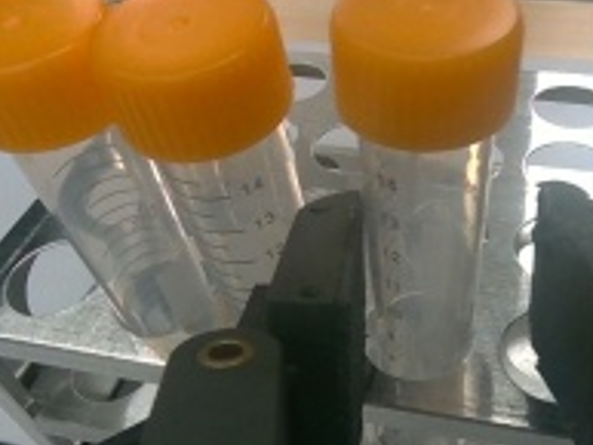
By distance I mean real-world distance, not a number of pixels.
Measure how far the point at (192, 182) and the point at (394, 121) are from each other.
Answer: about 2.8 centimeters
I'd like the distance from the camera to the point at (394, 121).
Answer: about 6.6 centimeters
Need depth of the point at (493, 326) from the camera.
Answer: about 10.2 centimeters
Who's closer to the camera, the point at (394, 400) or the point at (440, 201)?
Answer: the point at (440, 201)
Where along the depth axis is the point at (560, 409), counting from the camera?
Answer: about 8.6 centimeters
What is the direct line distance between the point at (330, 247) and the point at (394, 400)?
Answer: about 3.2 centimeters
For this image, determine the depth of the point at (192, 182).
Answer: about 8.3 centimeters
